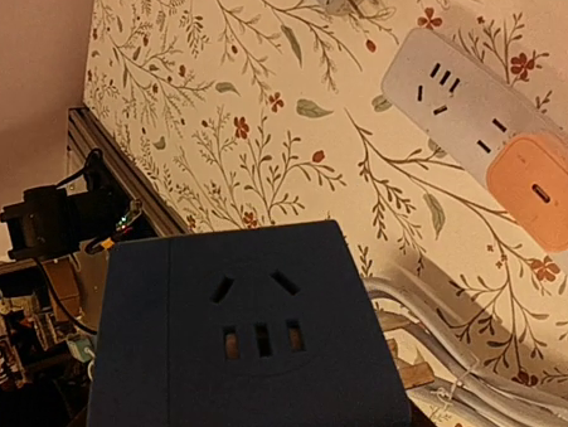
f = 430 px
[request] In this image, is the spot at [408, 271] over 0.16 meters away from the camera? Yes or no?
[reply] Yes
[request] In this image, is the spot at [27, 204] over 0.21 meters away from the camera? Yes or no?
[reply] Yes
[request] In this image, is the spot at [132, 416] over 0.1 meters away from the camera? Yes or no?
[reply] No
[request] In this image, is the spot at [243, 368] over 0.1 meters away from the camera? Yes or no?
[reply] No
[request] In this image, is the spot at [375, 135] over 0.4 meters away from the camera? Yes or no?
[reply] No
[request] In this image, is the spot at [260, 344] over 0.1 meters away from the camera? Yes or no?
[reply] No
